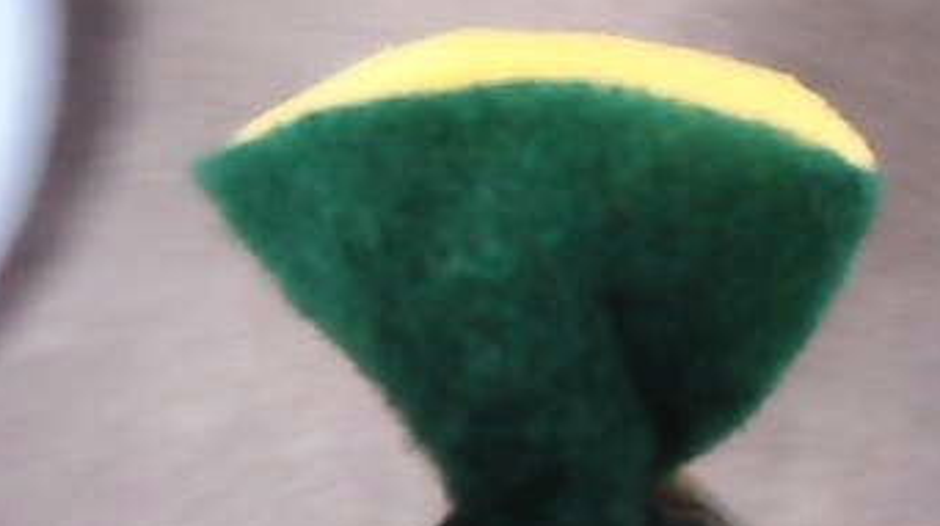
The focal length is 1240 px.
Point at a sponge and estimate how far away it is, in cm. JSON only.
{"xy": [577, 240], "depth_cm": 9.9}
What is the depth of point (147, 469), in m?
0.265
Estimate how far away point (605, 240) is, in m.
0.100
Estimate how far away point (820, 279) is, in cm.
11.1
